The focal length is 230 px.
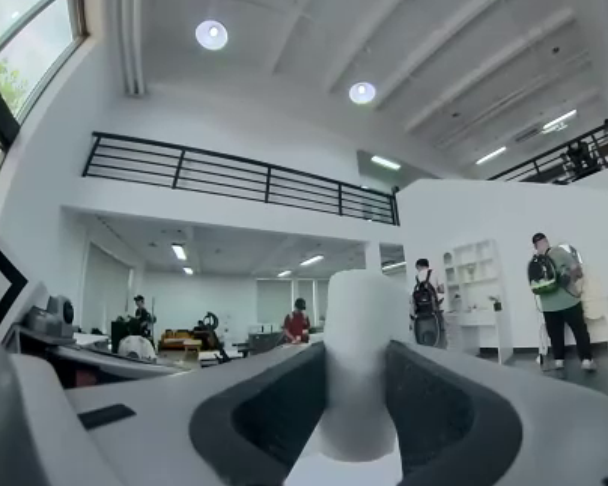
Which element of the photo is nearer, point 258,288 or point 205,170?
point 205,170

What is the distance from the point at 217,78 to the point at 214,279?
5.588m

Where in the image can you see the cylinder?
[360,373]

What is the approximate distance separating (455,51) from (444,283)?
190.25 inches

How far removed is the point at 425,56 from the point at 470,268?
433.9 cm

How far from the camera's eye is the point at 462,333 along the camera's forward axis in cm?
260.6

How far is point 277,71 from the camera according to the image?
4.316 m

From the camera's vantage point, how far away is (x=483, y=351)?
258.7 centimetres

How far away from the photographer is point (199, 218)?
314.0cm

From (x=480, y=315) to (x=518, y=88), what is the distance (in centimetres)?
555.6

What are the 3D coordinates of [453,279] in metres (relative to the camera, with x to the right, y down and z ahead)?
(2.389, 0.621, 3.114)

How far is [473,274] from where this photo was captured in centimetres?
279.7

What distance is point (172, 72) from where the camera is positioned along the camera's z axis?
3.563 meters

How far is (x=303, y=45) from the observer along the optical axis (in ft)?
12.102

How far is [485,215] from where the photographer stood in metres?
2.703

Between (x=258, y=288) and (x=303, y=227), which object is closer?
(x=303, y=227)

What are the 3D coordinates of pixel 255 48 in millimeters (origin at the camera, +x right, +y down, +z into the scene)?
(-1153, -3719, 3656)
